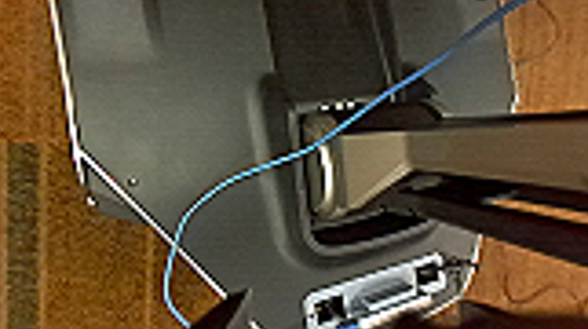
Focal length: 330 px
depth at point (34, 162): 59 centimetres
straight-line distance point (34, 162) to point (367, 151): 60 centimetres
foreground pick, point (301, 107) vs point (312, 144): Point (312, 144)
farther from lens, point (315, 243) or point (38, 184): Point (38, 184)
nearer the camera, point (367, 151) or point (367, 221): Point (367, 151)
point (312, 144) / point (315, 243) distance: 13 centimetres
